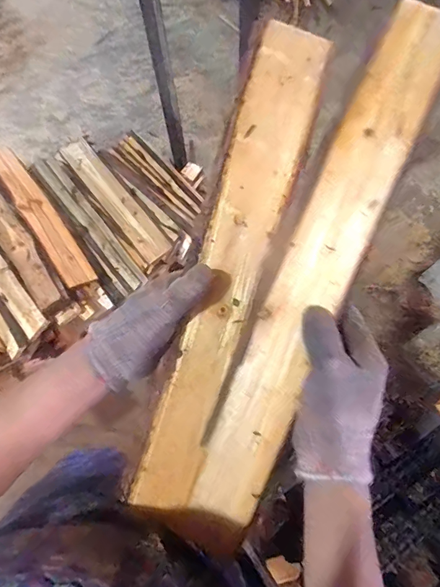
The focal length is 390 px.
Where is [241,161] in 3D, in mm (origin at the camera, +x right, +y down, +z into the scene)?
(21, -128, 379)

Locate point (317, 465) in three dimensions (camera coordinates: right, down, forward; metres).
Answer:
(0.079, 0.138, 0.317)

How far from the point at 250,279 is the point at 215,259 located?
0.129ft

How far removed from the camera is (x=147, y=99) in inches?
73.62

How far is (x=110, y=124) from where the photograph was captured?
1.88 metres

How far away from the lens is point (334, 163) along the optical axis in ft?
1.08

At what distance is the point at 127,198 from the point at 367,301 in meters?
0.98

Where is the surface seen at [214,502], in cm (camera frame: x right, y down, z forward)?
(-0.5, 19.1, 36.0)

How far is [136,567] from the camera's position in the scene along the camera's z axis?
0.30 m

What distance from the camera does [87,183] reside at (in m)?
1.18

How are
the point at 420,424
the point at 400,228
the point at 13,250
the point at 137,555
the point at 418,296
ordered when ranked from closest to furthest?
the point at 137,555
the point at 420,424
the point at 13,250
the point at 418,296
the point at 400,228

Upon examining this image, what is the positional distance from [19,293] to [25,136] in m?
1.25

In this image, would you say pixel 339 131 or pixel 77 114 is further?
pixel 77 114

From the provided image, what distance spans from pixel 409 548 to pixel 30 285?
2.929 ft

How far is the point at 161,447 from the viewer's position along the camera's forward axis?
39.1 cm

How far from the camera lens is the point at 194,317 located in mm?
383

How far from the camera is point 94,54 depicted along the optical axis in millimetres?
1963

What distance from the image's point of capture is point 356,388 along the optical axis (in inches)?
12.42

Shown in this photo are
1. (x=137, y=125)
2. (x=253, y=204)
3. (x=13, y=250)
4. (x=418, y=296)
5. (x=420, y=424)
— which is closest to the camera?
(x=253, y=204)

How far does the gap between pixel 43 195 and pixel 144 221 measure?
0.915 ft

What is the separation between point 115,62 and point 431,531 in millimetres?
2182

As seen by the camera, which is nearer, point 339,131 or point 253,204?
point 339,131

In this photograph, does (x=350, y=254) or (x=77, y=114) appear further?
(x=77, y=114)
